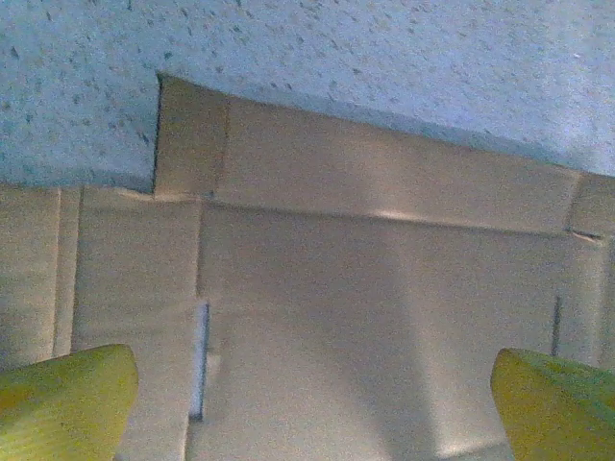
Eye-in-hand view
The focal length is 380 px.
<question>What's the length of the vector from point (496, 434) to point (496, 287) (meters)?</question>
<answer>Around 0.109 meters.</answer>
<question>What's the length of the vector from point (384, 220) to point (217, 251) (meters)?</question>
<answer>Around 0.101 meters.</answer>
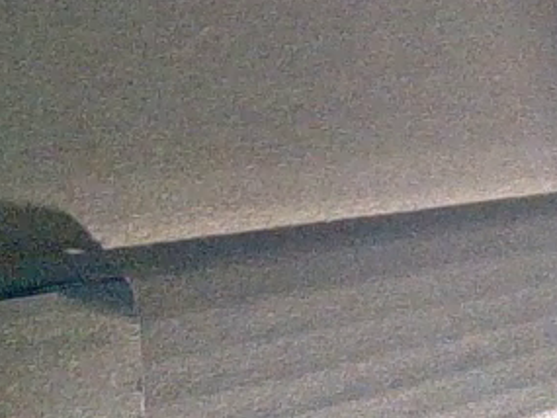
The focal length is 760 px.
<question>What's the length of the vector from point (413, 272) to point (423, 182) (meters)?</question>
<answer>Around 0.015 meters.</answer>
<question>What's the length of the vector from point (337, 6) to point (483, 81) (meters)?</question>
<answer>Around 0.030 meters.</answer>
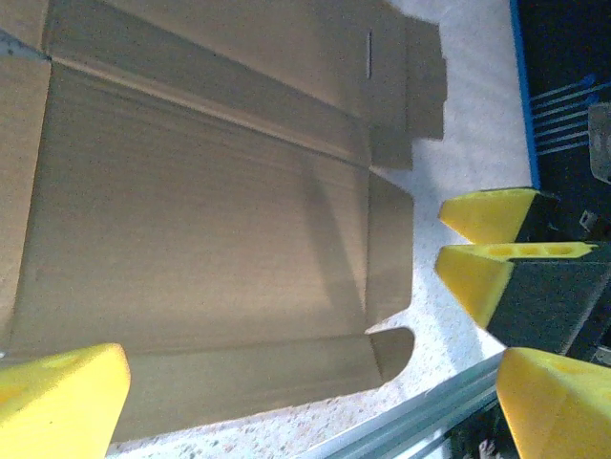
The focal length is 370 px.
<question>What's the length of the vector from point (72, 221) to point (76, 347) (meters)?</question>
<answer>Around 0.070 meters.</answer>
<question>What's the length of the vector from point (37, 234) to point (199, 86) (meters)?</question>
<answer>Around 0.143 meters.</answer>
